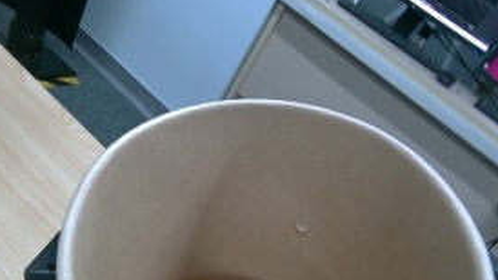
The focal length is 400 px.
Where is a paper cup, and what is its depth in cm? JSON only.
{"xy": [277, 260], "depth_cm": 13.2}
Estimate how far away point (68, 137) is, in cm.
44.1
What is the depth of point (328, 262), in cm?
11.8
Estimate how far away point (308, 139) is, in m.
0.100
